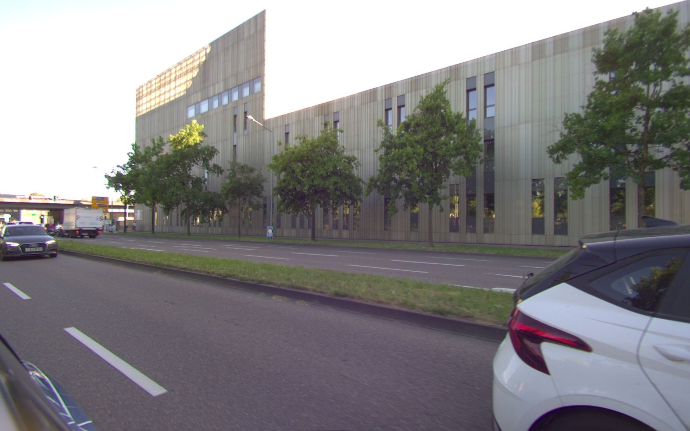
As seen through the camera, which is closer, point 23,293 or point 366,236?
point 23,293

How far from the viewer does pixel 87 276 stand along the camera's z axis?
9.90 metres

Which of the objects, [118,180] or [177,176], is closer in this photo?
[177,176]

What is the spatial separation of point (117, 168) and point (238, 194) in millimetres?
21806

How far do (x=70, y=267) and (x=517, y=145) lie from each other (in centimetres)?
2564

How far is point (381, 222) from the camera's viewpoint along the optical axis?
3199cm

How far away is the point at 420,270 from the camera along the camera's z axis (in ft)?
36.0

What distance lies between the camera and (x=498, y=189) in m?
25.5

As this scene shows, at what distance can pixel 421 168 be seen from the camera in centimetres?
2088

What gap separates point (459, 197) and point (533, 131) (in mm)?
6539

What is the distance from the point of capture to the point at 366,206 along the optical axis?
33116mm

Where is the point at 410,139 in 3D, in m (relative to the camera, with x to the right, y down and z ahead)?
(3.92, -4.02, 19.85)

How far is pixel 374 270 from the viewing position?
10782 mm

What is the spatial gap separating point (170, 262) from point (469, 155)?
607 inches

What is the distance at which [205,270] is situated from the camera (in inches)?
356

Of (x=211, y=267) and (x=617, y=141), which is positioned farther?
(x=617, y=141)

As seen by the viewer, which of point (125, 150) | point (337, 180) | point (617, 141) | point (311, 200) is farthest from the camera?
point (125, 150)

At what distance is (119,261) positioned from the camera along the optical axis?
12213 mm

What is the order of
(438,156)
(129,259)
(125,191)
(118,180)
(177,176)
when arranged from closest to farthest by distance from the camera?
(129,259), (438,156), (177,176), (118,180), (125,191)

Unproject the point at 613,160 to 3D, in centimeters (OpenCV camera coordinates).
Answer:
(1154, -220, 1511)

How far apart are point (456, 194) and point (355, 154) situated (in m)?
10.7

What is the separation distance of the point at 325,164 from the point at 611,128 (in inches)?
676

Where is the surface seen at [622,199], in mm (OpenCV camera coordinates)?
(16751, -856, 21189)
